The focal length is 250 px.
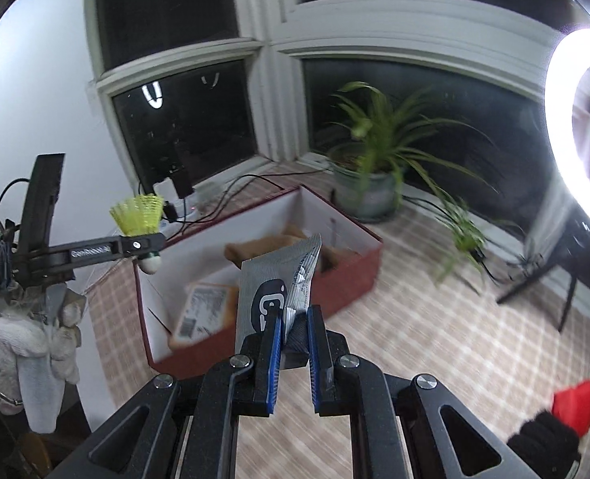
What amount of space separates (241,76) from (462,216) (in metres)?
0.61

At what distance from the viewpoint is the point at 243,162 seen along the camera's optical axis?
696 millimetres

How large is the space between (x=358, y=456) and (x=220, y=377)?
4.9 centimetres

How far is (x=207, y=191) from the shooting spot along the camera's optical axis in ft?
1.99

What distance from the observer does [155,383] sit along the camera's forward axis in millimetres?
62

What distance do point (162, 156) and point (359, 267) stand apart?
1.681ft

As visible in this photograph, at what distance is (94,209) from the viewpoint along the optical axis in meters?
0.39

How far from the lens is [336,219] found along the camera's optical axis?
0.37 m

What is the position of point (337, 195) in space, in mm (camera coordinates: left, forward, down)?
(-86, 498, -89)

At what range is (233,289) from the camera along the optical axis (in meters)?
0.33

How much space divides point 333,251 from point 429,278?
0.18 m

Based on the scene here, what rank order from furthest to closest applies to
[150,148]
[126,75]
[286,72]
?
[286,72] > [150,148] > [126,75]

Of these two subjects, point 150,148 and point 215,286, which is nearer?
point 215,286

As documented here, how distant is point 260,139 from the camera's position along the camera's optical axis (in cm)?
68.9

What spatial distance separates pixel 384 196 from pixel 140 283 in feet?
1.41

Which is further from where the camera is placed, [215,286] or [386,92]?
[386,92]

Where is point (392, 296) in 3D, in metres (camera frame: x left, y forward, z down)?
(-0.148, 0.350, 0.085)

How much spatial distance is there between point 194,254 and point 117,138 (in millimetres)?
311

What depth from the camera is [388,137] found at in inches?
15.57

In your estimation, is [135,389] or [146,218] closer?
[146,218]

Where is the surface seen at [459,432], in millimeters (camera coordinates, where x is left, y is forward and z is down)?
(-48, 44, 55)

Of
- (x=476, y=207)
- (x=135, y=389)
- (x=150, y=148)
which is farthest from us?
(x=150, y=148)

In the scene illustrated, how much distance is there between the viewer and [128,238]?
0.18 meters
